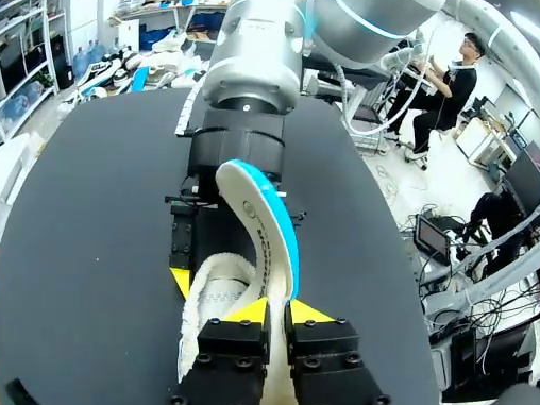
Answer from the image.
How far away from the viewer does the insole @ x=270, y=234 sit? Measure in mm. 120 mm.
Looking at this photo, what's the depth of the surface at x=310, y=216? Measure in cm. 29.8 cm.
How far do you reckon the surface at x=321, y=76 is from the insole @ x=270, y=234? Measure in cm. 211.3 cm.
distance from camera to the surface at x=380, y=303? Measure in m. 0.237 m.
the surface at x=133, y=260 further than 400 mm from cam Nope.
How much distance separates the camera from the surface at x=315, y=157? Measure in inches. 14.7 in.
